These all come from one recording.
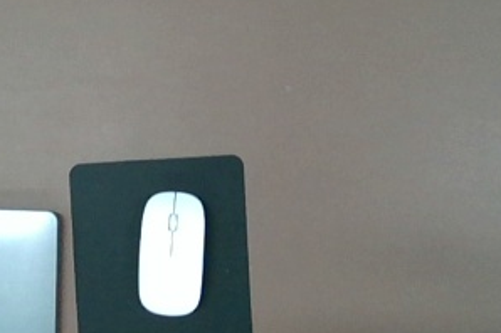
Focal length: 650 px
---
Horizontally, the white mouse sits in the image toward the left.
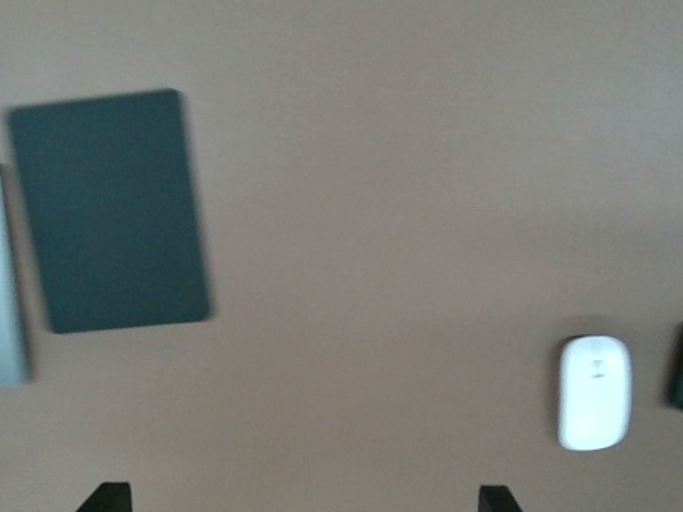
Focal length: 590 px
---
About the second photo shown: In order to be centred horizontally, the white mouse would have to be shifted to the left.
